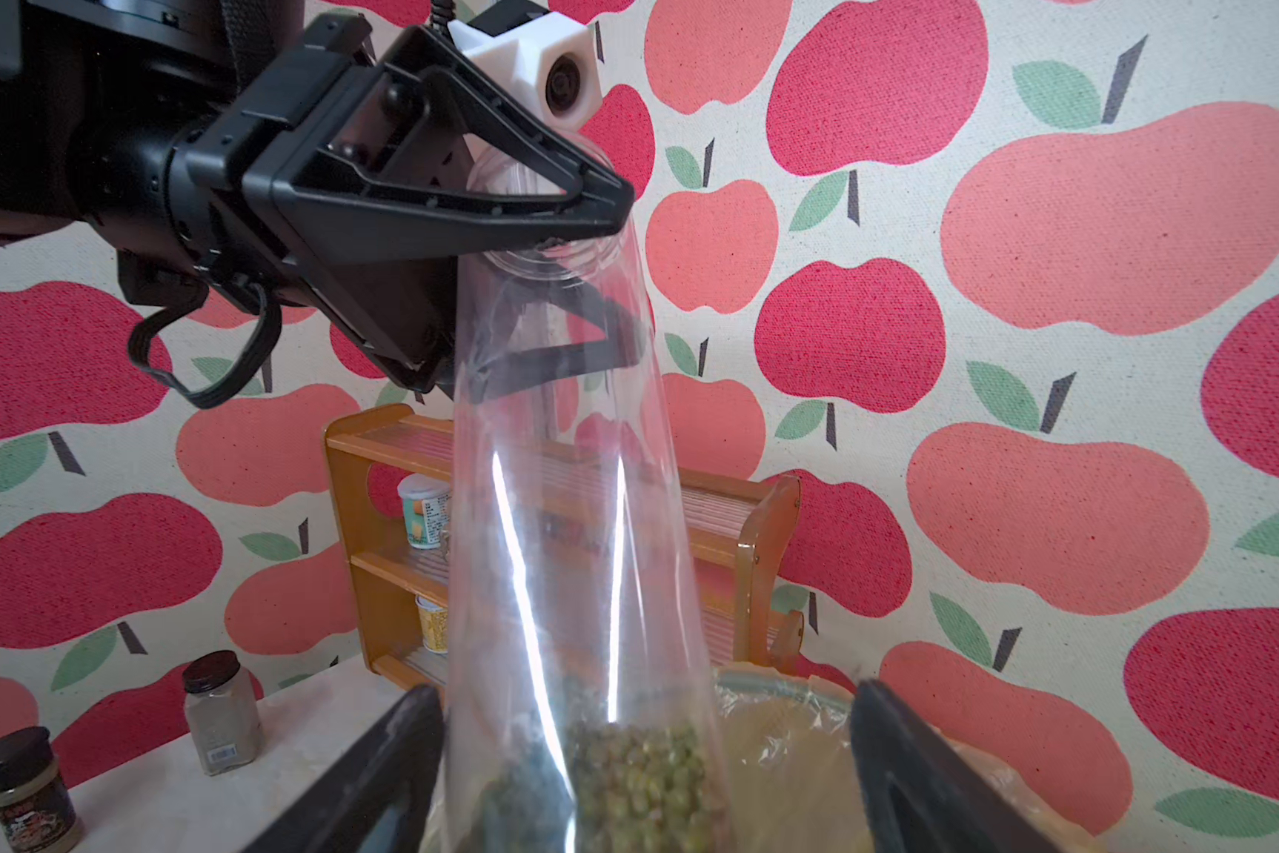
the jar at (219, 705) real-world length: 11.3 cm
